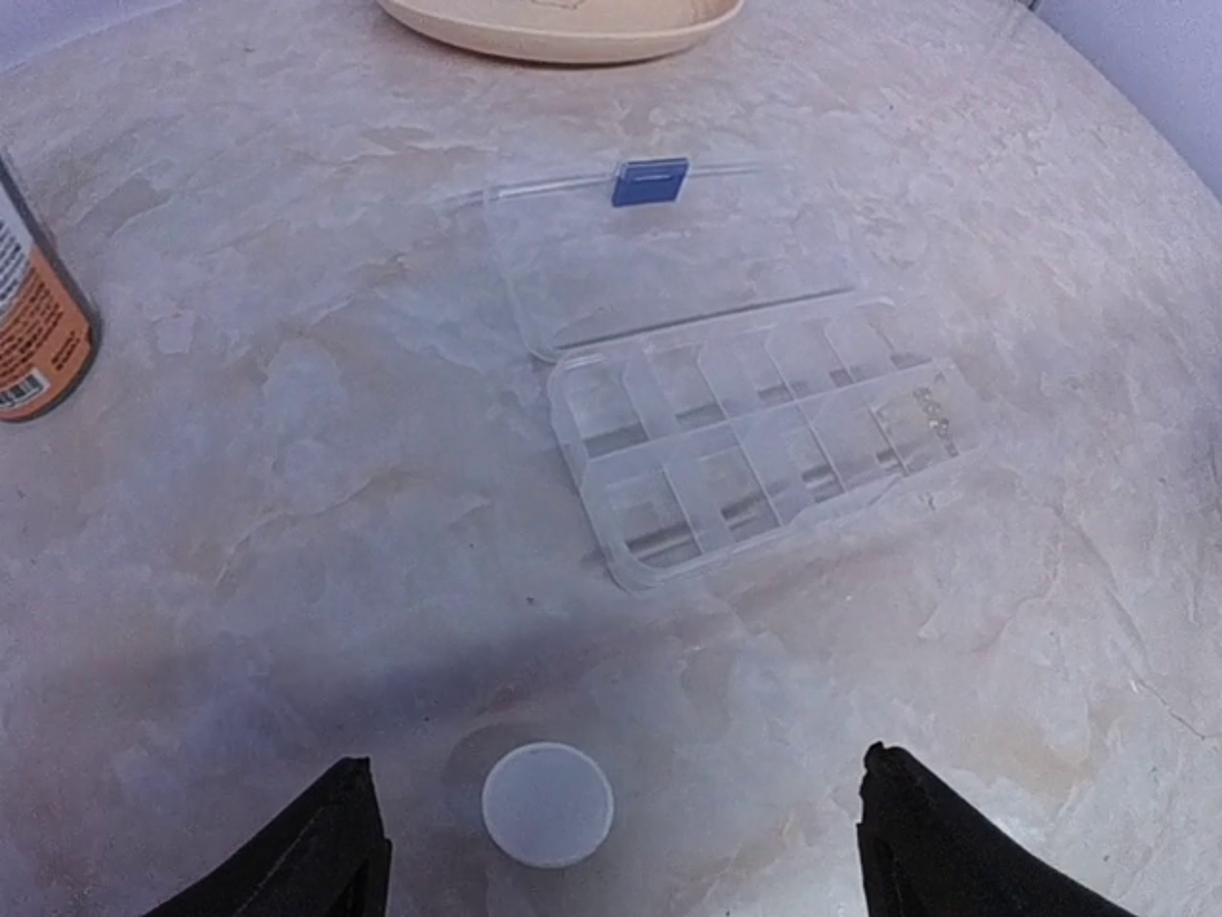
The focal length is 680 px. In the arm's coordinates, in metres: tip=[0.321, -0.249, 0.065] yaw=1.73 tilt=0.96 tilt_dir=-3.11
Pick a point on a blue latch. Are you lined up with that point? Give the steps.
Blue latch: pixel (652, 180)
Spot straight below the gripper: (583, 794)
Gap right in the image: about 0.024 m
Gap up in the image: about 0.193 m
Image right, in the arm's axes = (cos(yaw), sin(yaw)) = (cos(1.73), sin(1.73)) = (-0.159, 0.987)
Image up, in the arm's axes = (-sin(yaw), cos(yaw)) = (-0.987, -0.159)
Move = gap right * image right + gap up * image up = 0.024 * (-0.159, 0.987) + 0.193 * (-0.987, -0.159) = (-0.194, -0.007) m
Goal = tip + move = (0.321, -0.249) + (-0.194, -0.007) = (0.127, -0.256) m
Length of the move = sqrt((-0.194)^2 + (-0.007)^2) = 0.194 m
Lined up (within 0.02 m)? 0.194 >= 0.02, so no
